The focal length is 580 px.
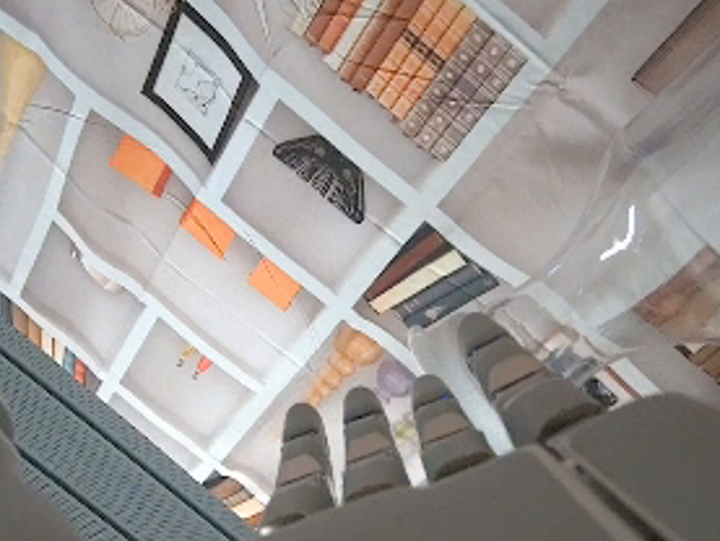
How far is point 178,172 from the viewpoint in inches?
24.93

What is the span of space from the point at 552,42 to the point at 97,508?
1.381 meters

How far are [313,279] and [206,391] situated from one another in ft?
0.733

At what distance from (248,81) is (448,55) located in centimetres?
18.8

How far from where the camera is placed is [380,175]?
59.9 cm

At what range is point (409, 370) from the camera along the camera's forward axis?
2.216 ft

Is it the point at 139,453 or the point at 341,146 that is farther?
the point at 139,453

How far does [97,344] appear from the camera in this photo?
2.438 feet

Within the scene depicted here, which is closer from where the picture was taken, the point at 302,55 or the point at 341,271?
the point at 302,55

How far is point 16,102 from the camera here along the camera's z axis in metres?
0.625

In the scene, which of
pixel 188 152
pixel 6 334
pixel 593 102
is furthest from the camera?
pixel 6 334

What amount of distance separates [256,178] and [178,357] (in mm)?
256

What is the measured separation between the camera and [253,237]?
64.8 centimetres

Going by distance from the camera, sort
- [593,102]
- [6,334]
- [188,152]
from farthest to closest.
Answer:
[6,334]
[188,152]
[593,102]

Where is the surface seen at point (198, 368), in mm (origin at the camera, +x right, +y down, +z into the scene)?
(-213, 118, 730)

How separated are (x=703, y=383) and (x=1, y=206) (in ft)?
2.700

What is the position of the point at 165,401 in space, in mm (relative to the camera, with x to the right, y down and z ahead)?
(-273, 169, 763)

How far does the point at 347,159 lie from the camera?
0.600 metres

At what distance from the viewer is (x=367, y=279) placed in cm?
64.2

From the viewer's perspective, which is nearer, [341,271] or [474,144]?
[474,144]

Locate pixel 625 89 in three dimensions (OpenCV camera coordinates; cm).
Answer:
(21.8, -13.6, 54.6)

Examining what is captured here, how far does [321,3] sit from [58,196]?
0.369 m

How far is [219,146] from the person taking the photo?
612 mm
